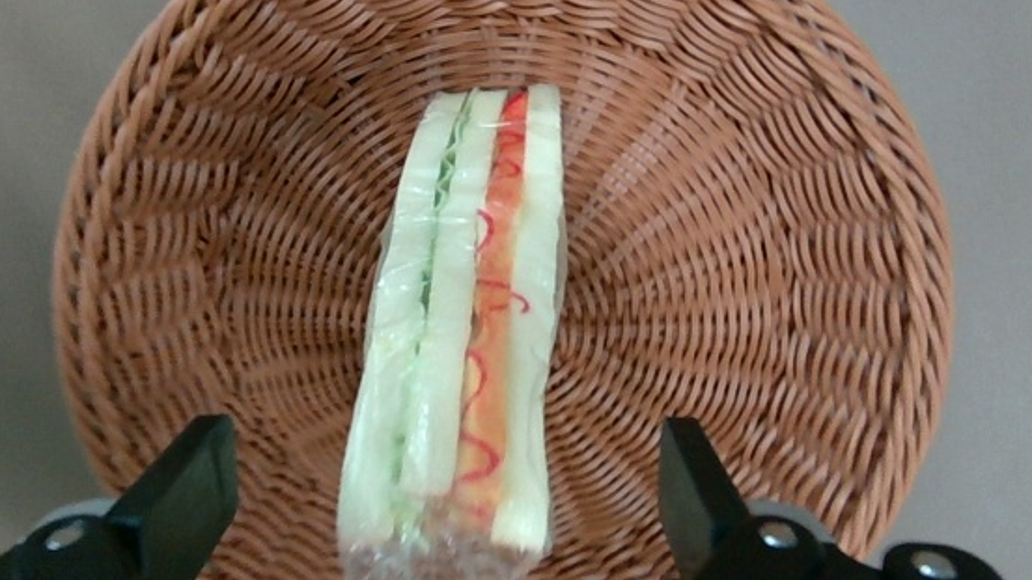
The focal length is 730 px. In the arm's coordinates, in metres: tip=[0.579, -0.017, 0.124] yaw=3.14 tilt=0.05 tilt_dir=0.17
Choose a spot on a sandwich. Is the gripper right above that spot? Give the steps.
Sandwich: at (461, 340)
Going straight down, the gripper lands at: (458, 404)
Offset right in the image ≈ -0.001 m
Offset up in the image ≈ 0.010 m
Image right, in the arm's axes = (cos(yaw), sin(yaw)) = (cos(3.14), sin(3.14)) = (-1.000, 0.002)
Image up, in the arm's axes = (-sin(yaw), cos(yaw)) = (-0.002, -1.000)
Move = offset right × image right + offset up × image up = -0.001 × (-1.000, 0.002) + 0.010 × (-0.002, -1.000) = (0.001, -0.010) m
Goal = tip + move = (0.579, -0.017) + (0.001, -0.010) = (0.580, -0.027) m
Length of the move = √(0.001² + (-0.010)²) = 0.010 m
Lined up (within 0.02 m)? 0.010 < 0.02, so yes
